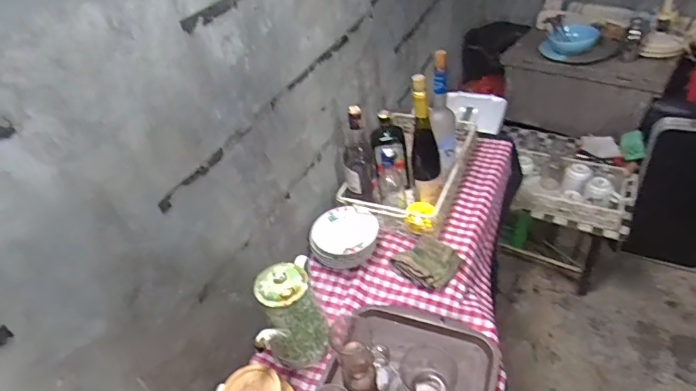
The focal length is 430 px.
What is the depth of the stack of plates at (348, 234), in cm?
101.1
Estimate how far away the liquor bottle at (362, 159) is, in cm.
101.2
